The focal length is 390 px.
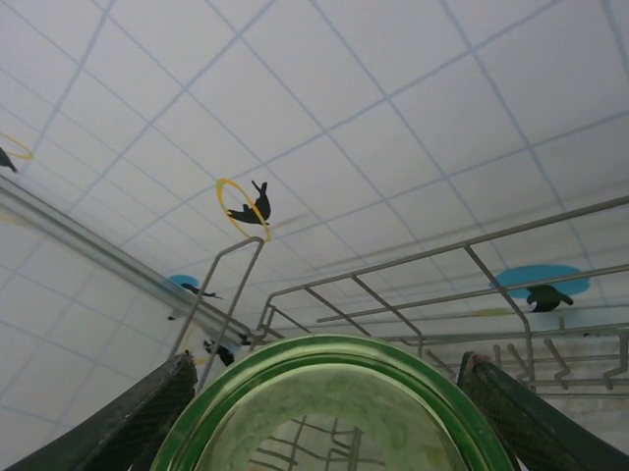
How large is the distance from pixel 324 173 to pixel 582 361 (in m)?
0.281

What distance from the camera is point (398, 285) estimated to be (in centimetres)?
45.6

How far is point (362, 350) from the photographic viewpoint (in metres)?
0.095

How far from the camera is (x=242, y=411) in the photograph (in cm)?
9.3

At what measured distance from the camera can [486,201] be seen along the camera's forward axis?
0.313 m

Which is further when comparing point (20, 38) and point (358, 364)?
point (20, 38)

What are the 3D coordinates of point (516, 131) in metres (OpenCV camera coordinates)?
(0.133, -0.070, 0.257)

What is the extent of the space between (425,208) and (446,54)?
141 mm

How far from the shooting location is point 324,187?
36.4 cm

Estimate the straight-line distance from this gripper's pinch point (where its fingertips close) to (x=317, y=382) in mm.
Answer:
3

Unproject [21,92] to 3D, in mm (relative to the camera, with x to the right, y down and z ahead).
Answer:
(-301, -145, 385)

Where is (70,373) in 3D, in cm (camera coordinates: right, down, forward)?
(-37.7, 20.9, 57.8)

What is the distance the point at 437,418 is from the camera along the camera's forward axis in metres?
0.087

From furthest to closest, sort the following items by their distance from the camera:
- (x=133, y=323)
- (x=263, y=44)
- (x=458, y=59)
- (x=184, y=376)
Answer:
(x=133, y=323) > (x=263, y=44) > (x=458, y=59) > (x=184, y=376)

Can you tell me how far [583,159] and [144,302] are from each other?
2.176ft

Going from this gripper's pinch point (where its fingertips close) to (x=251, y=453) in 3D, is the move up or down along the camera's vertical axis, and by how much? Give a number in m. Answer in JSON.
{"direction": "down", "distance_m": 0.019}

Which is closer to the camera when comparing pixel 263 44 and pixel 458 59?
pixel 458 59

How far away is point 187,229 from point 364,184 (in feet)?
0.902

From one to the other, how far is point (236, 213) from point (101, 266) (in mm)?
332

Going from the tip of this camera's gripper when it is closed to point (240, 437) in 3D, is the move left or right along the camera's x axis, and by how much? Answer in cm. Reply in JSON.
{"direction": "left", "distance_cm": 2.1}

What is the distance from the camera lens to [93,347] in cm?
60.7

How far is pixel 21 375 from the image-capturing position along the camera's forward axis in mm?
538

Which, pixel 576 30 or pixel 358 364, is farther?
pixel 576 30

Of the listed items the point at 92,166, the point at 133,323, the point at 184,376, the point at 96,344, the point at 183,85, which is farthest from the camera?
the point at 133,323

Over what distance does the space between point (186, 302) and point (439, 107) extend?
0.583 m

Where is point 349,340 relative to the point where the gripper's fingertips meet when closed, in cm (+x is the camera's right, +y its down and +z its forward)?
(0.6, -0.9, 0.1)

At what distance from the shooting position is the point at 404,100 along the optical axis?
0.869ft
